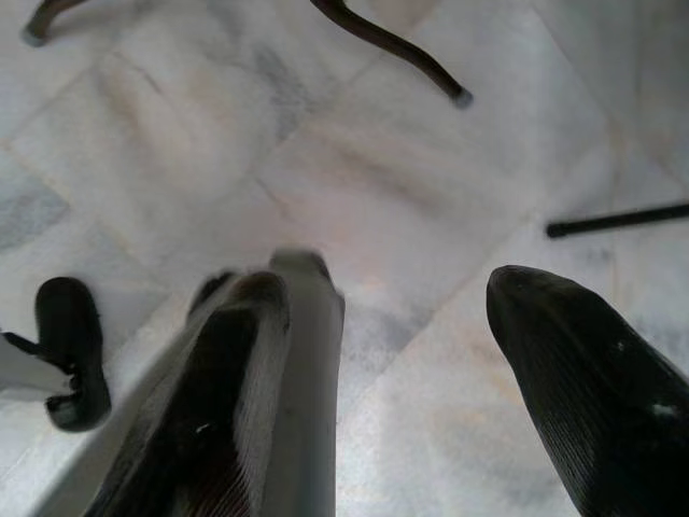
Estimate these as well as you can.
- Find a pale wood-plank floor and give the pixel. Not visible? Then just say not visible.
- not visible
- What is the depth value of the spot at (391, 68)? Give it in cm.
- 65.4 cm
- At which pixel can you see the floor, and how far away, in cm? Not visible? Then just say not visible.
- (355, 161), 63.3 cm
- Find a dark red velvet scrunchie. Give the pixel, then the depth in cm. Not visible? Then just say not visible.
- not visible
